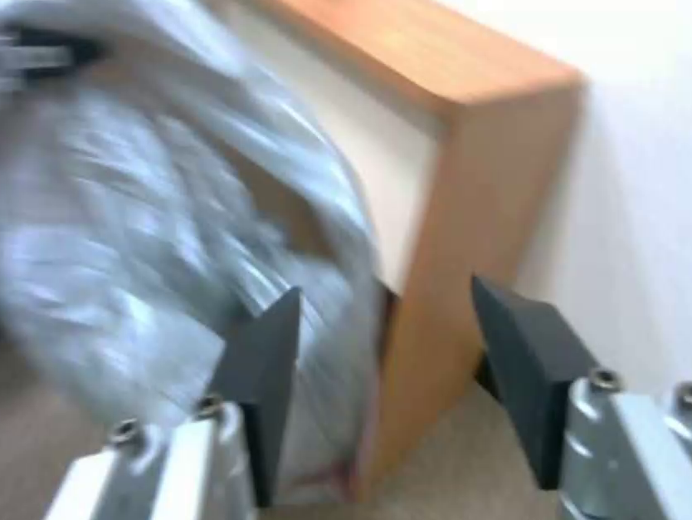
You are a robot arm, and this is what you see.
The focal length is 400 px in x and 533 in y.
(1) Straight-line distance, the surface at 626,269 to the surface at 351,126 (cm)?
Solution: The distance is about 43.7 cm.
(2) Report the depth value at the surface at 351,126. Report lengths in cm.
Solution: The camera is 42.4 cm from the surface at 351,126.
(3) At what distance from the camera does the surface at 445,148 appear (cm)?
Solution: The depth is 34.8 cm.
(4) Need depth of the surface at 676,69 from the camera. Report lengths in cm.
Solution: 48.4 cm or so.
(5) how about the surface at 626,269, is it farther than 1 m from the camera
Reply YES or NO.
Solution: NO
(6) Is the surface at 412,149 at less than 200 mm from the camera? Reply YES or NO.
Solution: NO
